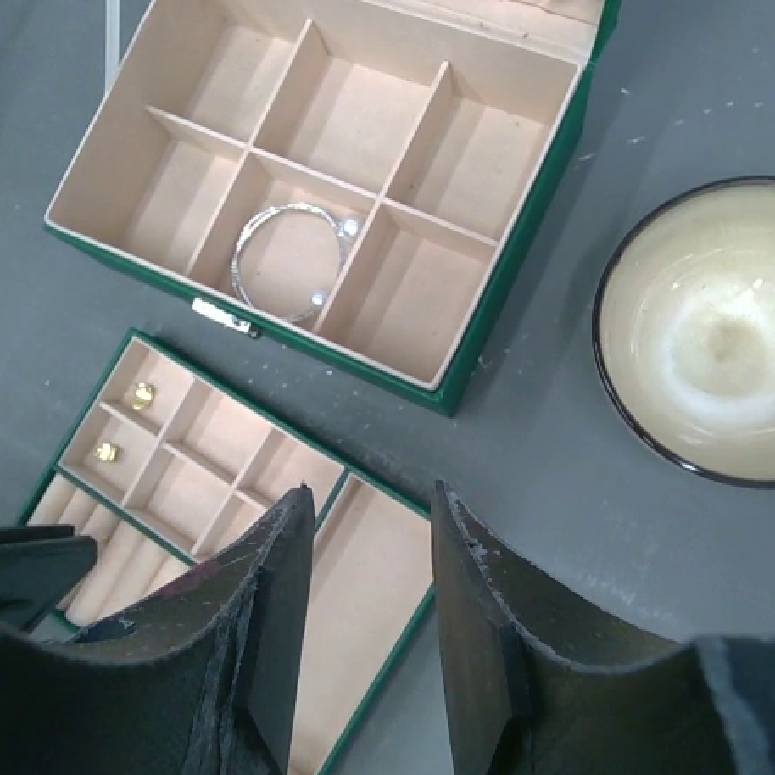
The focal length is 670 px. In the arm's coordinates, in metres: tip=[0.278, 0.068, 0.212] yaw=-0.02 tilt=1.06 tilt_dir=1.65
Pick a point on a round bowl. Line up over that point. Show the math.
Round bowl: at (763, 317)
Where the gripper would land: (442, 518)
Offset right in the picture ~ 0.156 m
Offset up in the picture ~ 0.093 m
Picture right, in the arm's axes = (cos(yaw), sin(yaw)) = (cos(-0.02), sin(-0.02)) = (1.000, -0.020)
Picture up, in the arm's axes = (-sin(yaw), cos(yaw)) = (0.020, 1.000)
Move = offset right * picture right + offset up * picture up = 0.156 * (1.000, -0.020) + 0.093 * (0.020, 1.000) = (0.158, 0.090) m
Target = tip + move = (0.278, 0.068) + (0.158, 0.090) = (0.436, 0.158) m
Distance to move = sqrt(0.158**2 + 0.090**2) = 0.182 m
Lined up already (within 0.02 m)? 0.182 >= 0.02, so no
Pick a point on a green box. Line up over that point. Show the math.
Green box: at (424, 119)
Where the gripper would land: (442, 518)
Offset right in the picture ~ -0.003 m
Offset up in the picture ~ 0.201 m
Picture right, in the arm's axes = (cos(yaw), sin(yaw)) = (cos(-0.02), sin(-0.02)) = (1.000, -0.020)
Picture up, in the arm's axes = (-sin(yaw), cos(yaw)) = (0.020, 1.000)
Move = offset right * picture right + offset up * picture up = -0.003 * (1.000, -0.020) + 0.201 * (0.020, 1.000) = (0.001, 0.201) m
Target = tip + move = (0.278, 0.068) + (0.001, 0.201) = (0.279, 0.269) m
Distance to move = sqrt(0.001**2 + 0.201**2) = 0.201 m
Lined up already (within 0.02 m)? 0.201 >= 0.02, so no
